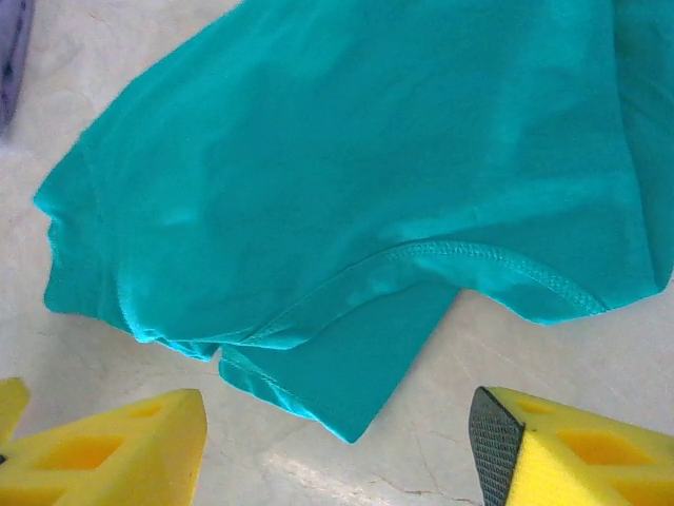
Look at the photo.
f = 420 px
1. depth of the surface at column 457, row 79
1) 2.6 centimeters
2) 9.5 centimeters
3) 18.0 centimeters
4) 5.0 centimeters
3
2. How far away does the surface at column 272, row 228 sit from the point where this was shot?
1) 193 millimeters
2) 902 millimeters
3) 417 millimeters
1
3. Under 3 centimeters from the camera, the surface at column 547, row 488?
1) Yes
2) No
2
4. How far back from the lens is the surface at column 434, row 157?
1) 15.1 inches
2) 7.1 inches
2
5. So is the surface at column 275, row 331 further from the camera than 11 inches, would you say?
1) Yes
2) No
2
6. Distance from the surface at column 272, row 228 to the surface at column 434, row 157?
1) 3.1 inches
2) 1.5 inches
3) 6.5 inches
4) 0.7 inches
1
